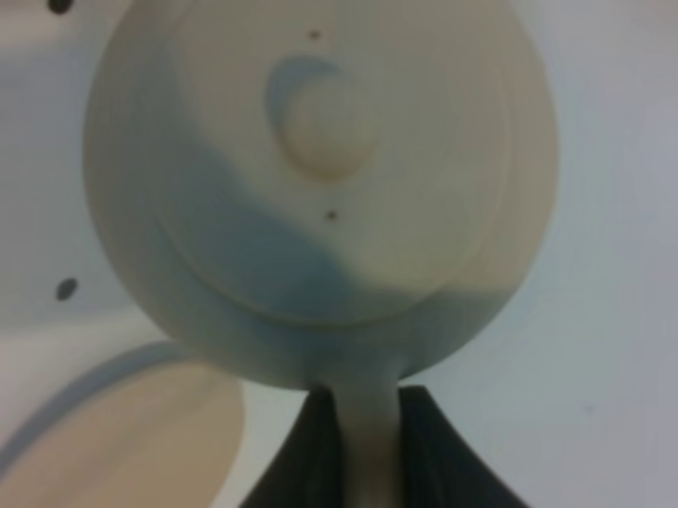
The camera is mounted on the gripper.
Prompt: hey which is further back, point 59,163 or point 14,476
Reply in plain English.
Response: Between point 59,163 and point 14,476, the object deeper in the scene is point 14,476.

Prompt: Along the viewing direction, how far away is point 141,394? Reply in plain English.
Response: The distance between the lens and point 141,394 is 23.3 cm.

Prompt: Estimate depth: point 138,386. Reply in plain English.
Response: Measured from the camera, point 138,386 is 23.1 cm away.

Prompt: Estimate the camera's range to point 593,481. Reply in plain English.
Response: The camera sees point 593,481 at a depth of 36.2 cm.

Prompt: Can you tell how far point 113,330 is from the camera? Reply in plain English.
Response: From the look of it, point 113,330 is 21.9 cm from the camera.

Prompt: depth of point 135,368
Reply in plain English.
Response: Point 135,368 lies at roughly 23.4 cm from the camera.

